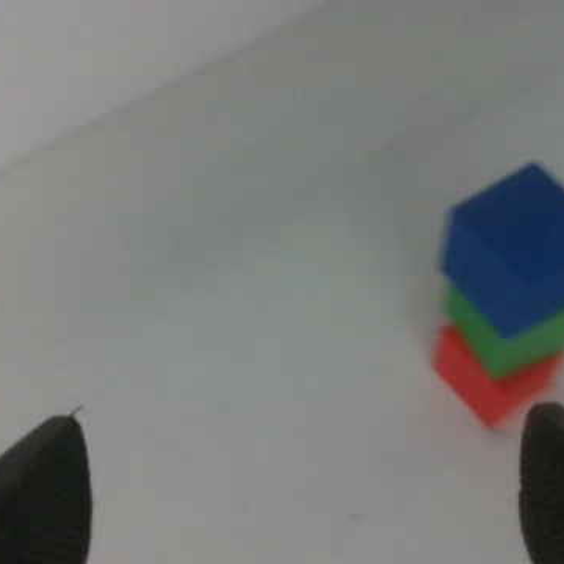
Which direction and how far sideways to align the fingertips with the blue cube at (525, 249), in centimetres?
right by 10.5 centimetres
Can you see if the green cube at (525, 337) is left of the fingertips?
no
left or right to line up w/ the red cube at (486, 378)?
right
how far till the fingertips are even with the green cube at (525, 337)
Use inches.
about 8.5 inches
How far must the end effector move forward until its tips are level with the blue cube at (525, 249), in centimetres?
about 19.8 centimetres
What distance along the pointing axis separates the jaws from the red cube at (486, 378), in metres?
about 0.244 metres
